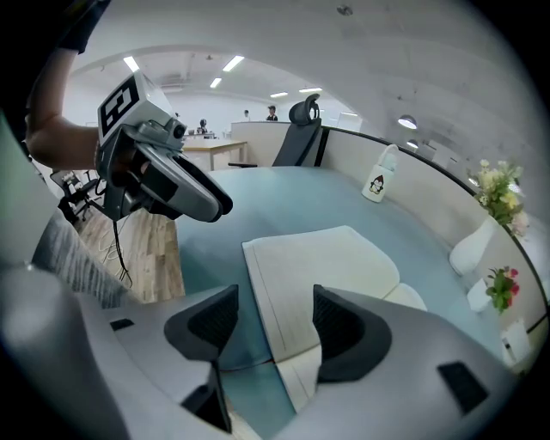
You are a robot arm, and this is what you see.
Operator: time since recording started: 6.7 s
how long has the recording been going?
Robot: 6.7 s
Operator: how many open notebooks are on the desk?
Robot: There is one open notebook.
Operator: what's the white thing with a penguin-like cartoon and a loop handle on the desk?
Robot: A small white bag
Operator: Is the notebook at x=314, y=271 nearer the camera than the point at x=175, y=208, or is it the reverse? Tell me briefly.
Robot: The point at x=175, y=208.
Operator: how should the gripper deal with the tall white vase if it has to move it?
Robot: Grip it gently around the body and keep it upright so the flowers don't tip it over.
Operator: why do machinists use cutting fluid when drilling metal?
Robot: It cools and lubricates the cut, so the drill bit lasts longer.
